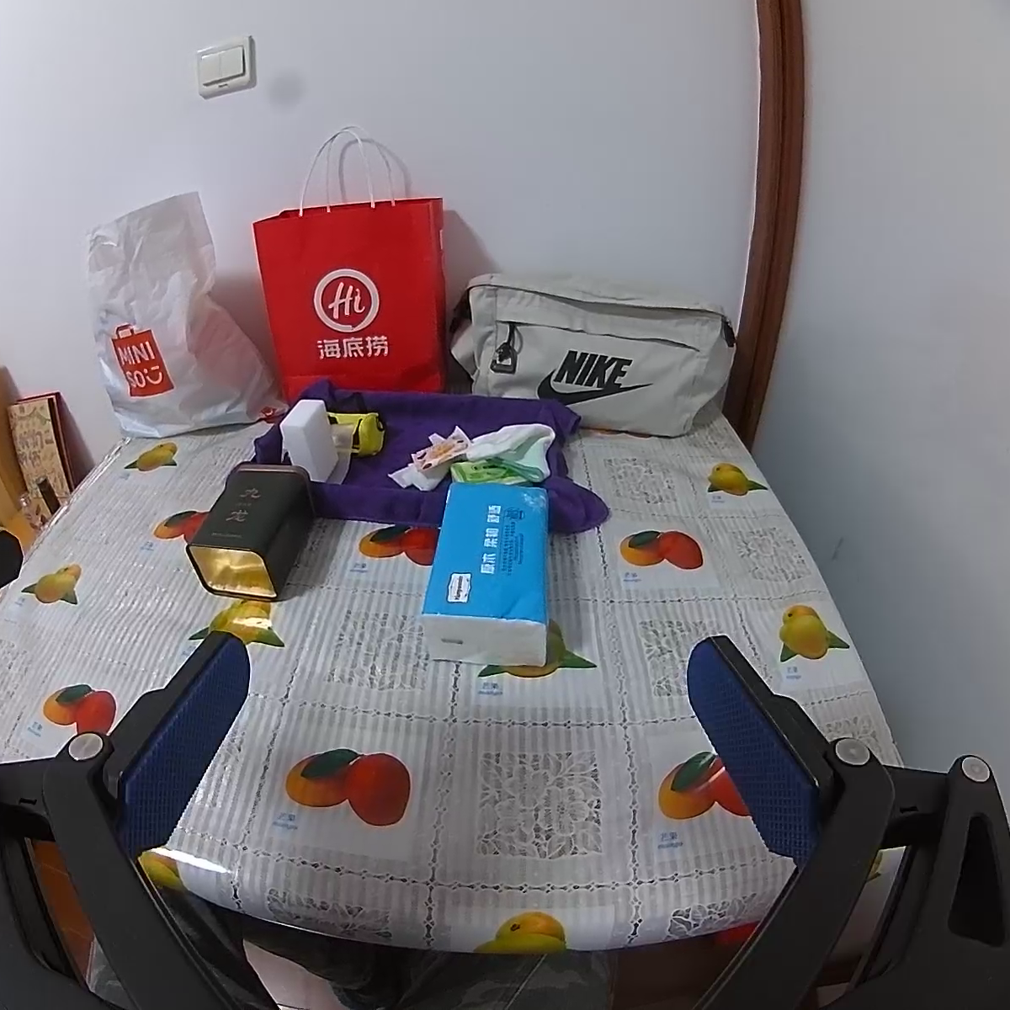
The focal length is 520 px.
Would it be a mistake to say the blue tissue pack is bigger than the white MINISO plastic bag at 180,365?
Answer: yes
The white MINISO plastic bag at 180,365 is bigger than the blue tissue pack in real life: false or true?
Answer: true
